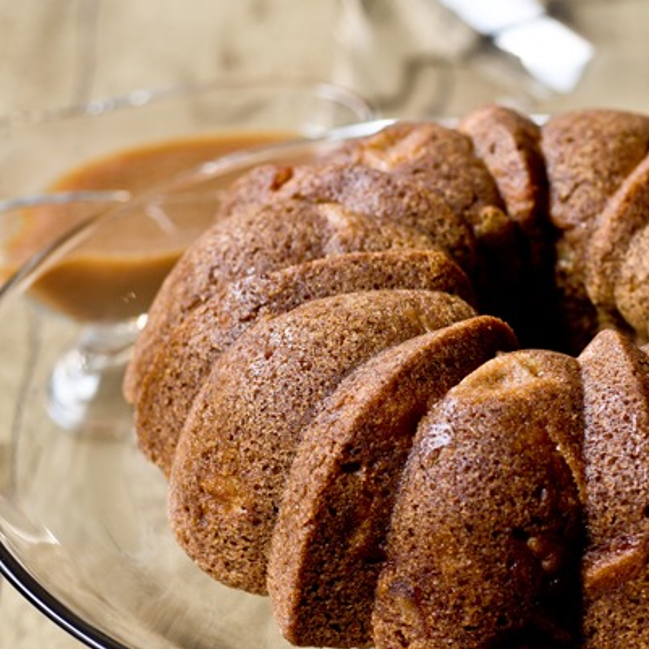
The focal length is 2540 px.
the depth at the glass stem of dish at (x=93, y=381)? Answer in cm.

Depth: 99 centimetres.

